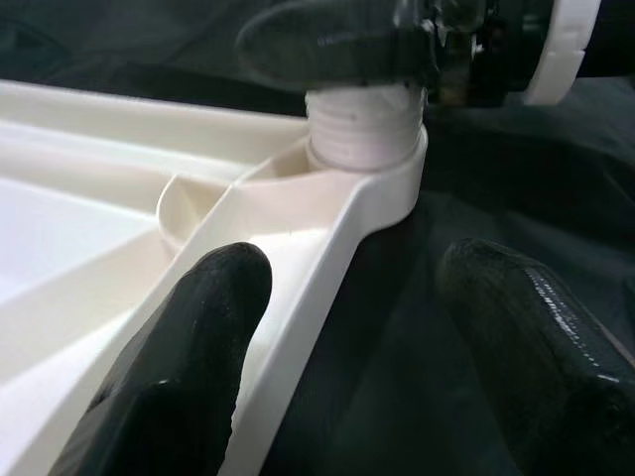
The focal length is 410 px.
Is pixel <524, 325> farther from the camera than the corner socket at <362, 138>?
No
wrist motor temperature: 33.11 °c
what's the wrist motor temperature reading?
33.11 °c
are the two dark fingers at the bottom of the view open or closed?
they're open, with a clear gap between them.
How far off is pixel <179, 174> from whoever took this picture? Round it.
Approximately 0.17 m
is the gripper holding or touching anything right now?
its two dark fingers don't seem to be gripping anything, though one is right by the edge of the white plastic piece.
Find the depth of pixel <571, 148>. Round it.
Approximately 0.19 m
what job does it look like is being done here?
it looks like a ribbed white cylindrical part is being fitted into or taken out of the corner of a white plastic frame.
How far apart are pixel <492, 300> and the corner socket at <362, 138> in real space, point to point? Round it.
Approximately 0.08 m
